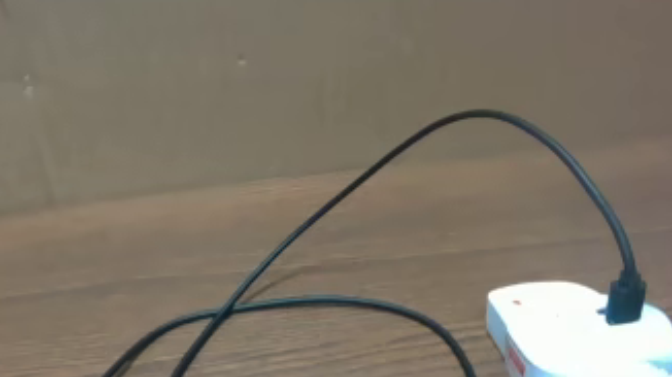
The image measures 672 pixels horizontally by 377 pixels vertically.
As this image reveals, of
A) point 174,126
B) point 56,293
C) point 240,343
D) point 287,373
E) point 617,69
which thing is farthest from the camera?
point 617,69

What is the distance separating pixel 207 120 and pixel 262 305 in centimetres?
22.9

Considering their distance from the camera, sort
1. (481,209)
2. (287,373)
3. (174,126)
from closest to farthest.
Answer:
(287,373) → (481,209) → (174,126)

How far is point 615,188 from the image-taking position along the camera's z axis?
1.888ft

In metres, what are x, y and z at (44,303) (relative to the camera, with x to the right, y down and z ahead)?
(-0.214, 0.084, 0.462)

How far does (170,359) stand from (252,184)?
0.26 meters

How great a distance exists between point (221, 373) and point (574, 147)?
0.42 metres

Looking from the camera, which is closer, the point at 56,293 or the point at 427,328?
the point at 427,328

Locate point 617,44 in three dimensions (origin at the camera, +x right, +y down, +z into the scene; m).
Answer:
(0.242, -0.125, 0.641)

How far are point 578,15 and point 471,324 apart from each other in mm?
333

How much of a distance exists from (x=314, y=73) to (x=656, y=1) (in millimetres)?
296

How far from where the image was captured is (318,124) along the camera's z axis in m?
0.63

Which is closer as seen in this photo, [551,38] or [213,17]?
[213,17]

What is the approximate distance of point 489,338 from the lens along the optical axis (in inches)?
15.96

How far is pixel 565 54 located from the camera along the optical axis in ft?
2.09

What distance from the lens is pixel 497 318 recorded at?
15.04 inches

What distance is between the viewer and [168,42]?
578 mm

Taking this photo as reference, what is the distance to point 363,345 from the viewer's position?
0.41 m

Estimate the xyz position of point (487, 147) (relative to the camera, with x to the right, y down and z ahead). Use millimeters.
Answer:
(138, -37, 661)

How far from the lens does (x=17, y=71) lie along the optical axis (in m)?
0.57

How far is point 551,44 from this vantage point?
2.072 feet

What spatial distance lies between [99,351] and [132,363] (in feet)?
0.10

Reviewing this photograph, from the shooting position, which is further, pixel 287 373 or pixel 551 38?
pixel 551 38
